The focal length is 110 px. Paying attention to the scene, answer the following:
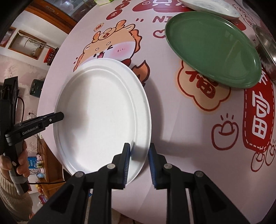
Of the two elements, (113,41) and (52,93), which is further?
(52,93)

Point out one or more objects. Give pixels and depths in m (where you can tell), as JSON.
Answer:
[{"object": "white patterned plate", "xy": [207, 5]}, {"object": "white paper plate", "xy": [103, 112], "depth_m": 0.156}, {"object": "green plate", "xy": [212, 50], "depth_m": 0.106}]

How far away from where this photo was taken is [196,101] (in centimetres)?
11.9

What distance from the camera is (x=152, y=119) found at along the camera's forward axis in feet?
0.45

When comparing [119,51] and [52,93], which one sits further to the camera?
[52,93]

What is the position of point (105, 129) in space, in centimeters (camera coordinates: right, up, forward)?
(-5.1, -1.7, 15.5)

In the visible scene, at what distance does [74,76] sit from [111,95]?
0.10 metres

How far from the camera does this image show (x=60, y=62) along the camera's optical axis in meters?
0.27

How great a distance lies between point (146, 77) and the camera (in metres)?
0.14

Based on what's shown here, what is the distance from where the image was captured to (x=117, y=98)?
0.15 m

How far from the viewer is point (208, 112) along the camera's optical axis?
0.11 meters

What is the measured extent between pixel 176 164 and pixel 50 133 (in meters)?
0.34

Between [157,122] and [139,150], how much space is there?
4.3cm

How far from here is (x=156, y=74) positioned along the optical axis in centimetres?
13.9

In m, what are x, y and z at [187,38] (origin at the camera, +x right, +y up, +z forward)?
(0.080, 0.130, 0.118)

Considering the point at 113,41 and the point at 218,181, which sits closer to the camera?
the point at 218,181

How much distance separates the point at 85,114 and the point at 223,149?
0.732ft

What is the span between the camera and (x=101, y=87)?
0.517 ft
